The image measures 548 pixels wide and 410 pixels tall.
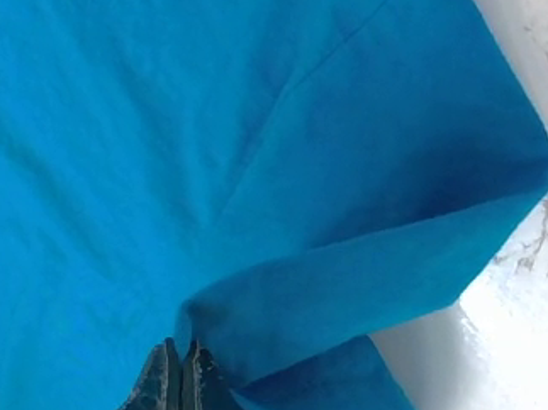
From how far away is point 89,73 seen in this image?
245 millimetres

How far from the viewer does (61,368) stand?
299 millimetres

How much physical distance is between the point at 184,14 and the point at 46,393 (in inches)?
7.76

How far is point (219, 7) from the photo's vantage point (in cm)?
21.3

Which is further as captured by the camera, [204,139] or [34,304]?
[34,304]

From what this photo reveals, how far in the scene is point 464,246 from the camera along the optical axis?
0.610ft

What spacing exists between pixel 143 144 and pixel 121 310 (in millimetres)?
74

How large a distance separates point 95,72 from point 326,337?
0.430 feet

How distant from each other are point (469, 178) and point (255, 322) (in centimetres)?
7.1

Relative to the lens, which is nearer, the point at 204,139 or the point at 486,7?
the point at 486,7

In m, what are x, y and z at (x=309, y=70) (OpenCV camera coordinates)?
(0.010, -0.040, 0.204)

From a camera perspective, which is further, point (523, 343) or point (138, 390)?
point (523, 343)

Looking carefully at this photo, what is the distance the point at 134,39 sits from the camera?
0.23m

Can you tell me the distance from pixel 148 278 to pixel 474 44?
0.474 feet

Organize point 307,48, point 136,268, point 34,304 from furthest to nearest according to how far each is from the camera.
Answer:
point 34,304 → point 136,268 → point 307,48

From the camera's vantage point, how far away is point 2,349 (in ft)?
1.04

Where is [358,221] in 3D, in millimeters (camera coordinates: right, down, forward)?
(26, 5, 210)

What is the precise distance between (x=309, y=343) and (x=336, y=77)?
0.254 feet

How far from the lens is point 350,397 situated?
8.31 inches

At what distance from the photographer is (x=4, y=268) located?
0.30 m

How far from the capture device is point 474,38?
18.2cm

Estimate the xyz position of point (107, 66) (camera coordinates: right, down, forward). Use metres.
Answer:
(-0.060, -0.050, 0.240)

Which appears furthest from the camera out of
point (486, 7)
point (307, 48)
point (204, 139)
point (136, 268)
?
point (136, 268)
